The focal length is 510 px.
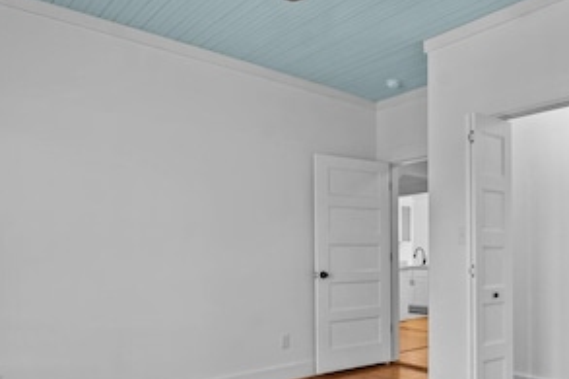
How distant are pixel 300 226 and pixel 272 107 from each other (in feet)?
3.86

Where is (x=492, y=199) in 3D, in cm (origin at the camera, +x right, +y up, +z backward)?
(148, -7, -343)

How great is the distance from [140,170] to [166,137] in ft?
1.16

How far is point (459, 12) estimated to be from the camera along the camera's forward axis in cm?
372

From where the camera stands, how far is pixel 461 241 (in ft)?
12.4

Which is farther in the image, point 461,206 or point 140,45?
point 140,45

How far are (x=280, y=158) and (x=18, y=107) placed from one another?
82.5 inches

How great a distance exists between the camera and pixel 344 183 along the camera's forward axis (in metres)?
5.48

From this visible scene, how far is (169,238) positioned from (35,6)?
185 cm

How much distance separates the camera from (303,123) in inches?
213

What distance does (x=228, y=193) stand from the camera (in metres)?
4.87

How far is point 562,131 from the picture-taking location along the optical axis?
403 centimetres

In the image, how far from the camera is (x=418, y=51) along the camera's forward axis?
4.45m

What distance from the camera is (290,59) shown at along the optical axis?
4.89 metres

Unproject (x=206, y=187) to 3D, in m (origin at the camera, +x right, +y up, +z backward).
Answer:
(-0.62, -0.01, -4.77)

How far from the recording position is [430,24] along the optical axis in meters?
3.94

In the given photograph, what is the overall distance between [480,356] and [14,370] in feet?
10.3

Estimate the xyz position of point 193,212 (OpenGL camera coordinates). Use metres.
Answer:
(-0.72, -0.23, -4.68)

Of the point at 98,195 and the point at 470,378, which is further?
the point at 98,195

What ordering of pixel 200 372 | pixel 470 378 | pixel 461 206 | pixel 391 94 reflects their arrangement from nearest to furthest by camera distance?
pixel 470 378
pixel 461 206
pixel 200 372
pixel 391 94

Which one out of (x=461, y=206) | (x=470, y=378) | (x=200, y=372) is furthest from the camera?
(x=200, y=372)

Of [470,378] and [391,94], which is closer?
[470,378]

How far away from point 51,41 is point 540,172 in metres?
3.92
